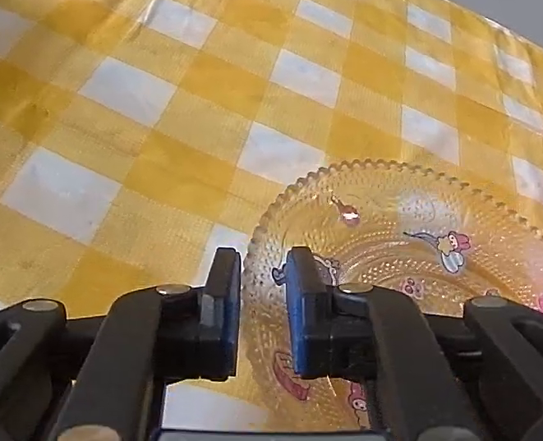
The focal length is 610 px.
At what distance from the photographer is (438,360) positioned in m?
0.083

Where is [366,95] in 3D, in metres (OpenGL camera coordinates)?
(0.043, 0.055, -0.268)

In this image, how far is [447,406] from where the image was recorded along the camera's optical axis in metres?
0.071

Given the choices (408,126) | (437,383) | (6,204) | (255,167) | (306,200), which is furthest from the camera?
(408,126)

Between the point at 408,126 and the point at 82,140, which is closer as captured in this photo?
the point at 82,140

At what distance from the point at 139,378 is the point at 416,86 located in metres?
0.246

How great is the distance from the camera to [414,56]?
30.9 centimetres

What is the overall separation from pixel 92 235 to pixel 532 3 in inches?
55.89

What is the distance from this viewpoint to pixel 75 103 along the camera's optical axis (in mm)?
200

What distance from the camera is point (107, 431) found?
66 millimetres

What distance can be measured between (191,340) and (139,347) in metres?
0.016

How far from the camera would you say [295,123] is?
23.7 centimetres

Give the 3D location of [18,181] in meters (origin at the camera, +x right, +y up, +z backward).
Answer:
(-0.076, 0.010, -0.173)

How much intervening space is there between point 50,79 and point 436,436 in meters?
0.184

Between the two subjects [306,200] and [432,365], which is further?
[306,200]

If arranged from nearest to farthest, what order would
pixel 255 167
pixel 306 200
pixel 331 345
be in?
pixel 331 345 < pixel 306 200 < pixel 255 167

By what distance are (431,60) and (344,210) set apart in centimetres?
15.7

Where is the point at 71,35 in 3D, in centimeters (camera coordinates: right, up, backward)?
(-7.8, 6.9, -22.0)

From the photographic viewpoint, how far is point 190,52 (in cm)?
24.2

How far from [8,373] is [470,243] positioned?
0.167 m

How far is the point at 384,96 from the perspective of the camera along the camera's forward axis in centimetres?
27.3

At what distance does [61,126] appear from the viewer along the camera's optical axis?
0.192 meters
